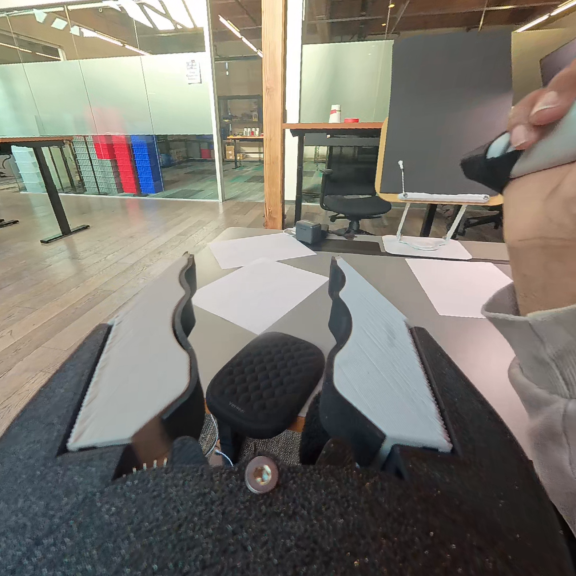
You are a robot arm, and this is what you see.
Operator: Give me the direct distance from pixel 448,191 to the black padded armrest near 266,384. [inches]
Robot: Best guess: 27.8 in.
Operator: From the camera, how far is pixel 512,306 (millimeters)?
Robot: It's 237 mm away.
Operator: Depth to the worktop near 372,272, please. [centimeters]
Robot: 76.2 cm.
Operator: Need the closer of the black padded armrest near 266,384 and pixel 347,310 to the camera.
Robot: Pixel 347,310 is closer.
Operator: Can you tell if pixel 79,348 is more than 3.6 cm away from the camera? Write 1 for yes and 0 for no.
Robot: 1
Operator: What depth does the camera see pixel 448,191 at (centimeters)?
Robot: It's 79.6 cm away.
